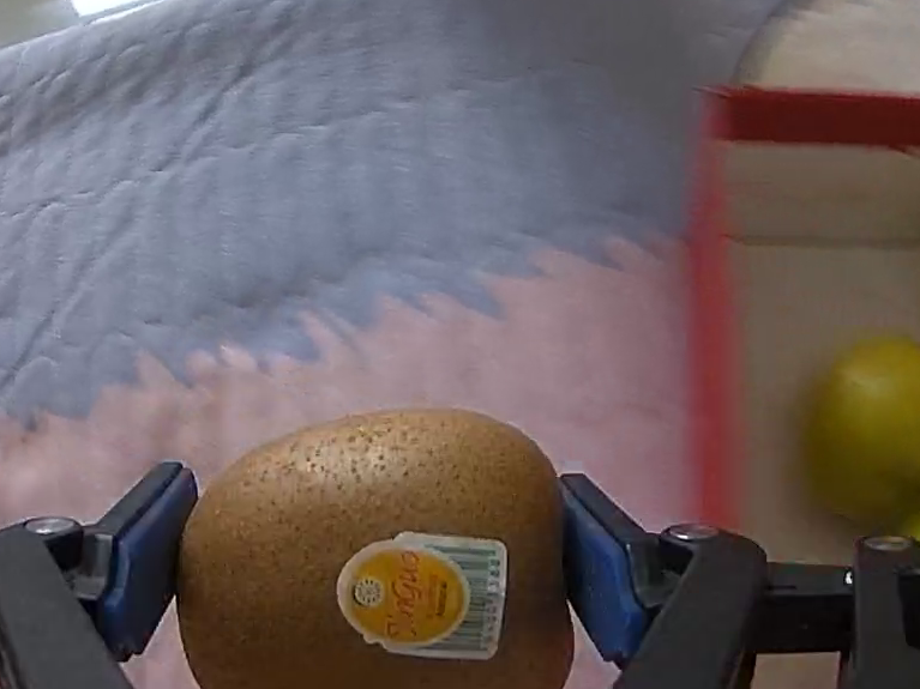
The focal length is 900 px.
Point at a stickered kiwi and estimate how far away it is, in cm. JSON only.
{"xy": [370, 562], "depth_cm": 10.4}
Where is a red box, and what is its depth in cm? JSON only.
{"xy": [716, 312], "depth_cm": 19.2}
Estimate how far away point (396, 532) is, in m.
0.105
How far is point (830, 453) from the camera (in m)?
0.196
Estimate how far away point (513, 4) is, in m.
0.328
